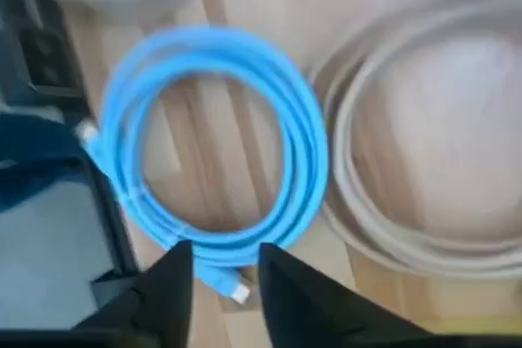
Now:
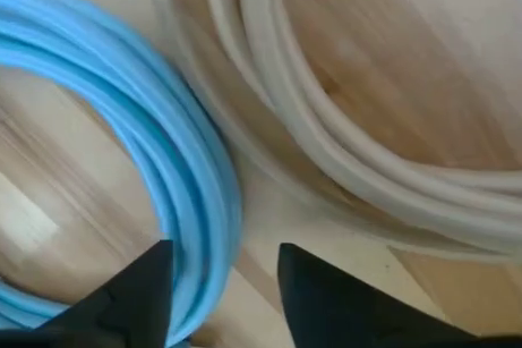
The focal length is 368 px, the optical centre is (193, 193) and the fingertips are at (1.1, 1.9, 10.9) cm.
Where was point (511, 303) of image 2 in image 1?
[389, 289]
